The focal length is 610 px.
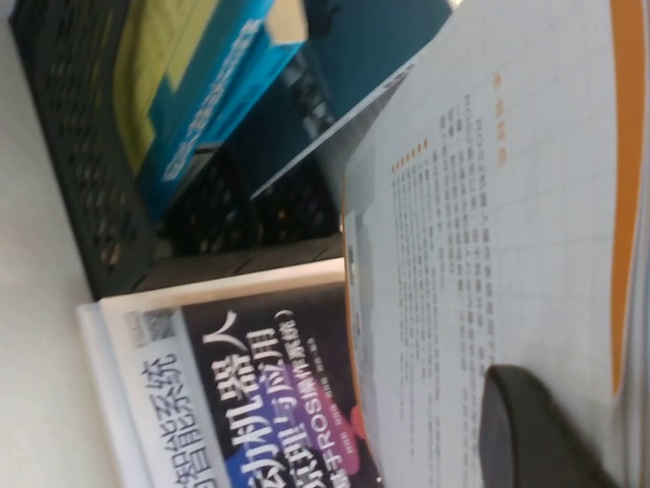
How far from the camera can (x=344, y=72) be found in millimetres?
412

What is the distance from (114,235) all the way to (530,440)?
1.240ft

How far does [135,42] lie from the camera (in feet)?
1.272

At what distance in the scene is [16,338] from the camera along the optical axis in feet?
1.375

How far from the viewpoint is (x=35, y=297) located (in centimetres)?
44.0

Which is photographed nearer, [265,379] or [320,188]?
[265,379]

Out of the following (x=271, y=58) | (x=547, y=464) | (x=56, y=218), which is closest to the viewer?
(x=547, y=464)

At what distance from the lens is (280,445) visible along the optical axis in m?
0.421

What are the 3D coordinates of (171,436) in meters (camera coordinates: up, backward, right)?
(-0.118, -0.394, -0.096)

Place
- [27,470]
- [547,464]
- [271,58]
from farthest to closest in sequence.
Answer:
1. [27,470]
2. [271,58]
3. [547,464]

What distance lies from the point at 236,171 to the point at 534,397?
39.6cm

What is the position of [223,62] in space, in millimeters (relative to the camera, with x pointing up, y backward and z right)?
(100, -324, -51)

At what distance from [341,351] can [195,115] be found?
0.741 ft

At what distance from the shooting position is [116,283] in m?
0.425

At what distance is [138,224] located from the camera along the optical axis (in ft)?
1.283

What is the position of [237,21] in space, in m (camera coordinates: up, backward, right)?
(0.111, -0.297, -0.040)

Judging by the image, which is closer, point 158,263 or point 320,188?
point 158,263

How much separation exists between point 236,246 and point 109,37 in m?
0.166

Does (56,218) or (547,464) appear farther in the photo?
(56,218)

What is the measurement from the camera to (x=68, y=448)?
1.323 feet

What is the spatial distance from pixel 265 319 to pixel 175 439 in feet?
0.358

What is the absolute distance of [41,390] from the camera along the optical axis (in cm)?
41.1

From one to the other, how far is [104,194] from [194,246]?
0.094 metres
